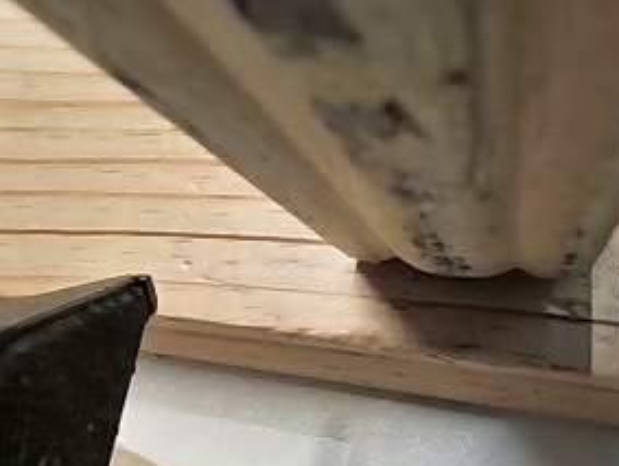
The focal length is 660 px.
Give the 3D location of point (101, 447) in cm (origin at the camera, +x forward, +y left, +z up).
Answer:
(8.5, 2.6, -2.7)

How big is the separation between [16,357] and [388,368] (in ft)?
0.189

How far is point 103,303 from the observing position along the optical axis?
87mm

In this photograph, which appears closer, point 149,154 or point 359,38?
point 359,38

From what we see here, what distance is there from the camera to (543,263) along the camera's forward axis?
0.093m

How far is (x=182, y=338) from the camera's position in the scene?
0.439ft

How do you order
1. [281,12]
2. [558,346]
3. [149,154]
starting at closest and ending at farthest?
1. [281,12]
2. [558,346]
3. [149,154]

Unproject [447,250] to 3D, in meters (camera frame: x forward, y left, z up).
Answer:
(0.095, -0.020, -0.003)

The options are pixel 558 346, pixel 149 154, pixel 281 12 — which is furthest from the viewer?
pixel 149 154

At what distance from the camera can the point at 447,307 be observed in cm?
10.0

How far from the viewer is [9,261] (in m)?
0.133

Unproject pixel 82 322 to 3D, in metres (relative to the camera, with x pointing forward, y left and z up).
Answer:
(0.081, 0.027, -0.011)

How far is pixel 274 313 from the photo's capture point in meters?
0.111

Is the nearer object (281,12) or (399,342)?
(281,12)

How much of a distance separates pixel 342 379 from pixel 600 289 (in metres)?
0.049

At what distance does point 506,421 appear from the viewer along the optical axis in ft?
0.388

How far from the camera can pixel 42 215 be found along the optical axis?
0.137 meters

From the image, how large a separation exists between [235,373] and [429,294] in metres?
0.057

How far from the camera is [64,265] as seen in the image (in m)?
0.129

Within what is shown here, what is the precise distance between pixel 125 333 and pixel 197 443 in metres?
0.055

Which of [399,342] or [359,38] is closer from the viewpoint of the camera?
[359,38]

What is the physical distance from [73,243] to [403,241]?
0.068 m
